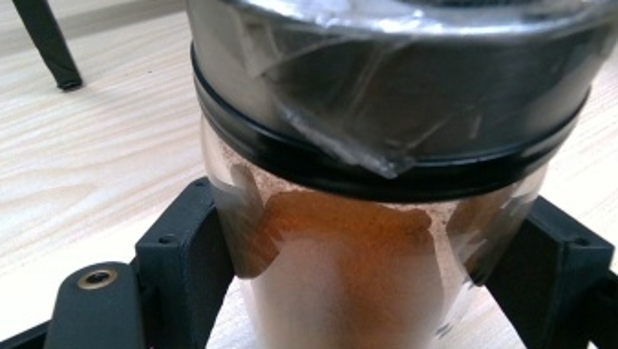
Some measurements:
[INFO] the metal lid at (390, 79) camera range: 4.8 cm
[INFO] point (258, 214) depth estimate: 6.6 cm
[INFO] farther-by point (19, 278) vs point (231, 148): 9.5 cm
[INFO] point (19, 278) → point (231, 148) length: 14.5 cm
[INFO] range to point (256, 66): 5.1 cm
